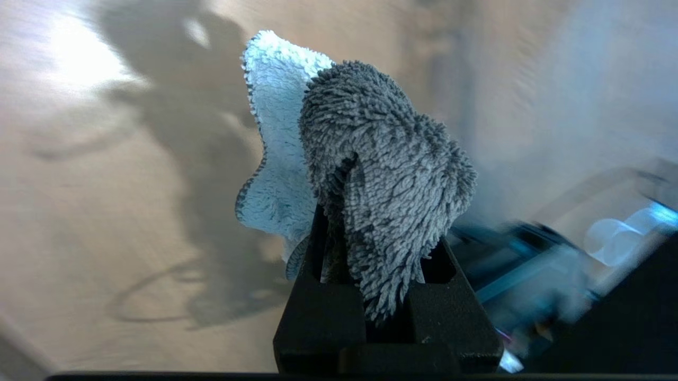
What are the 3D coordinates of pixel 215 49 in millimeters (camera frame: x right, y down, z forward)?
(-158, -183, 429)

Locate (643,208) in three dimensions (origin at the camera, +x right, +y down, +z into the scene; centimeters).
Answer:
(99.8, 4.5, 113.1)

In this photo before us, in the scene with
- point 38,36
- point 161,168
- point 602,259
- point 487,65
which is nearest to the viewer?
point 38,36

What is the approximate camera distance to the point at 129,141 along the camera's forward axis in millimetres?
429

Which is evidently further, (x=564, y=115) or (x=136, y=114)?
(x=564, y=115)

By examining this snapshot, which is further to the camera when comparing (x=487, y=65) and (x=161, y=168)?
(x=487, y=65)

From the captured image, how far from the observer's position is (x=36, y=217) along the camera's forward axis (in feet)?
1.374

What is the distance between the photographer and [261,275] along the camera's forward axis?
61.5 cm

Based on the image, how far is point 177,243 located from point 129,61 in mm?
259

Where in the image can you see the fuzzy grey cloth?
[382, 159]

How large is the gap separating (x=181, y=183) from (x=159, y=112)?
4.00 inches

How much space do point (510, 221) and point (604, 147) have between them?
1.067 ft

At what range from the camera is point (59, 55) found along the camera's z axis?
36.4 cm

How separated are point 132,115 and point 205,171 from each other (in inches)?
4.53

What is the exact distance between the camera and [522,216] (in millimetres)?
847

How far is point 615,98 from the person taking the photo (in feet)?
2.664

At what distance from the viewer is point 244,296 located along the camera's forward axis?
2.028 feet

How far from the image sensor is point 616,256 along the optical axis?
1.196 m
